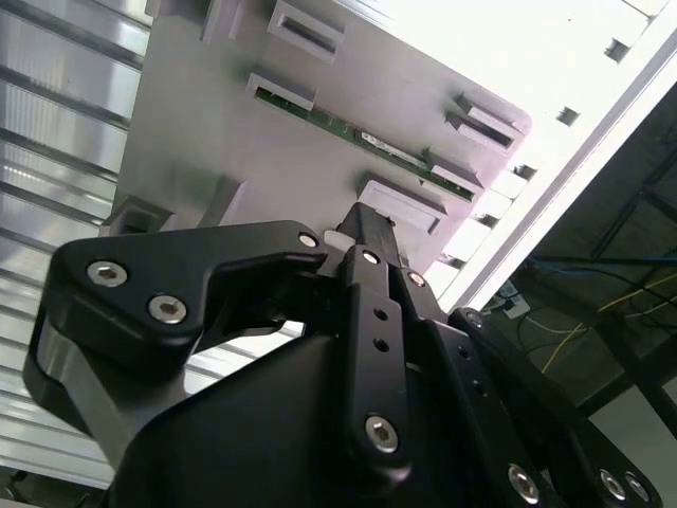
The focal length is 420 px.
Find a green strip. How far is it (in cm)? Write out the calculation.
Position in the image: (340, 127)
Opposite edges: (259, 89), (473, 194)
Span in pixels = sqrt((473 - 259)^2 + (194 - 89)^2) = 238 px
True span: about 13.6 cm
Distance from the camera = focal length * true span / span in pixels = 420 * 13.6 / 238 = 24.0 cm
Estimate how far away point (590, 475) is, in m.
0.081
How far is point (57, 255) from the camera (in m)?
0.073
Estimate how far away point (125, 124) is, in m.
0.258
